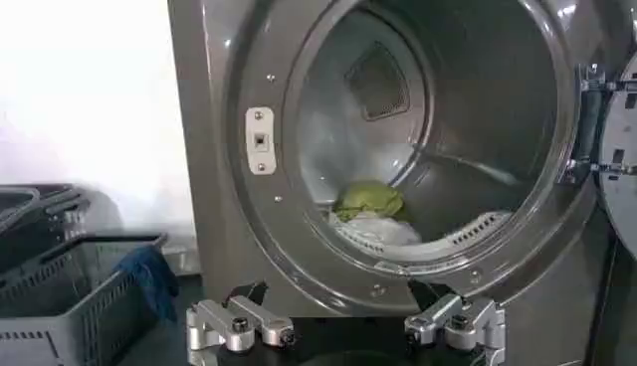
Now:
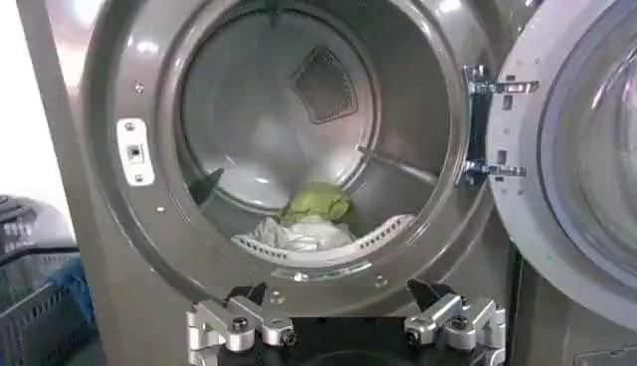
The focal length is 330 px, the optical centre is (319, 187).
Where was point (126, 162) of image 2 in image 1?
[251, 150]
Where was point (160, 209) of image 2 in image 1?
[278, 198]
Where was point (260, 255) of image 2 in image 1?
[362, 248]
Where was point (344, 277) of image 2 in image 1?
[441, 276]
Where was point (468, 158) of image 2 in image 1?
[572, 157]
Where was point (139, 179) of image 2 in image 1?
[261, 168]
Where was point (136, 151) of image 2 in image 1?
[261, 140]
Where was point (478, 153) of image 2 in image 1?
[581, 152]
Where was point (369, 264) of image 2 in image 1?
[466, 259]
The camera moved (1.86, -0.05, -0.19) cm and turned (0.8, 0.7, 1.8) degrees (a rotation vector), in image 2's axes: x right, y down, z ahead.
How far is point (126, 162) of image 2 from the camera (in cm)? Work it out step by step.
Match in image 1: (251, 150)
Lens distortion: small
With the camera's turn undone = (251, 150) rotated by (-0.8, -0.7, -1.8) degrees = (246, 157)
Shift in x = 246 − 126 = 120 px
Pixels from centre = 246 − 319 = -73 px
Depth = (focal length × move right − pixels from centre × move ahead) / shift = (330 × 1.86 − (-73) × (-0.19)) / 120 = (613.8 − 13.87) / 120 = 599.93 / 120 = 5.0 cm
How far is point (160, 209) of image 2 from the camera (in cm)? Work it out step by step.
Match in image 1: (278, 198)
Lens distortion: small
With the camera's turn undone = (278, 198) rotated by (-0.8, -0.7, -1.8) degrees = (274, 204)
Shift in x = 274 − 160 = 114 px
Pixels from centre = 274 − 319 = -45 px
Depth = (focal length × move right − pixels from centre × move ahead) / shift = (330 × 1.86 − (-45) × (-0.19)) / 114 = (613.8 − 8.55) / 114 = 605.25 / 114 = 5.3 cm
